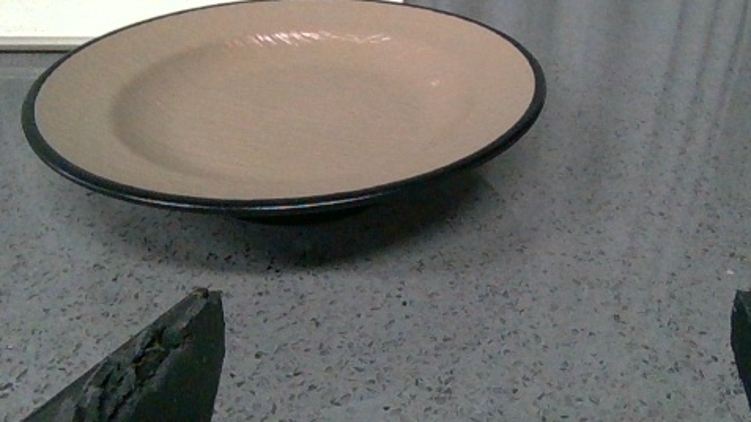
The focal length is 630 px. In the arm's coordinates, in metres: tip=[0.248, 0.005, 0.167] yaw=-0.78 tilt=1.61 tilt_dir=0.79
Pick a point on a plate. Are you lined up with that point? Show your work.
Plate: pixel (287, 90)
Going straight down, the gripper lands: below the image
Gap right in the image ≈ -0.077 m
Gap up in the image ≈ 0.234 m
Image right, in the arm's axes = (cos(yaw), sin(yaw)) = (cos(-0.78), sin(-0.78)) = (0.711, -0.703)
Image up, in the arm's axes = (-sin(yaw), cos(yaw)) = (0.703, 0.711)
Move = gap right · image right + gap up · image up = -0.077 · (0.711, -0.703) + 0.234 · (0.703, 0.711) = (0.110, 0.221) m
Goal = tip + move = (0.248, 0.005) + (0.110, 0.221) = (0.358, 0.226) m
Distance to move = √(0.110² + 0.221²) = 0.247 m
Lined up (within 0.02 m)? 0.247 ≥ 0.02, so no
